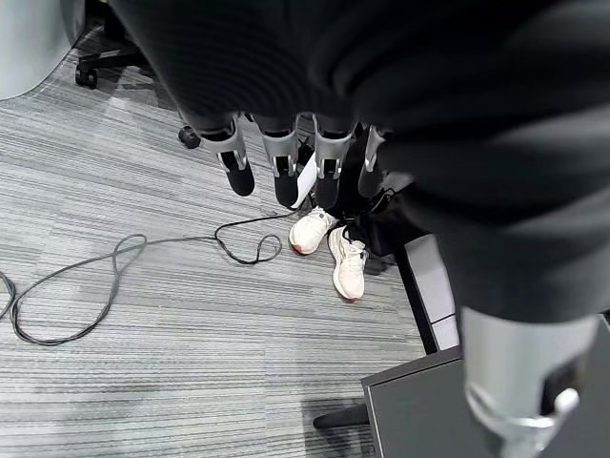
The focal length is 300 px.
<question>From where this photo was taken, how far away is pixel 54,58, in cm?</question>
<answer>77.3 centimetres</answer>
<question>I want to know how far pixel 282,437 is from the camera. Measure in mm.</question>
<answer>578 millimetres</answer>
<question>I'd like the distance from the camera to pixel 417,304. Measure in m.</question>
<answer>0.926 metres</answer>
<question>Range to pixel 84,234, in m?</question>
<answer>0.608 metres</answer>
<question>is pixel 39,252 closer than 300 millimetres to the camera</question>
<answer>no</answer>
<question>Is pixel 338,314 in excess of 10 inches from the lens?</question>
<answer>yes</answer>
